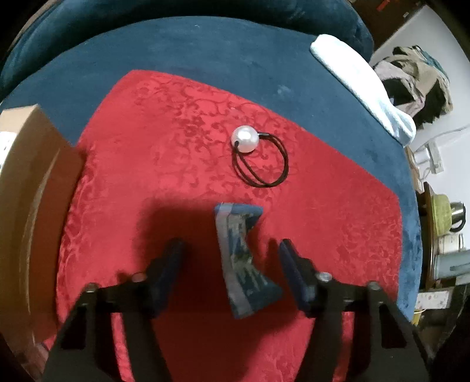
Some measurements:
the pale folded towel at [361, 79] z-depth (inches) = 11.2
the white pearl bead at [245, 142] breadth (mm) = 24
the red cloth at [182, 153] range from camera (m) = 0.141
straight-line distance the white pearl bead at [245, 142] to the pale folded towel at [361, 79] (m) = 0.401
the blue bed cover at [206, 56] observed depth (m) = 0.192
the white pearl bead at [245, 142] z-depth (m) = 0.144
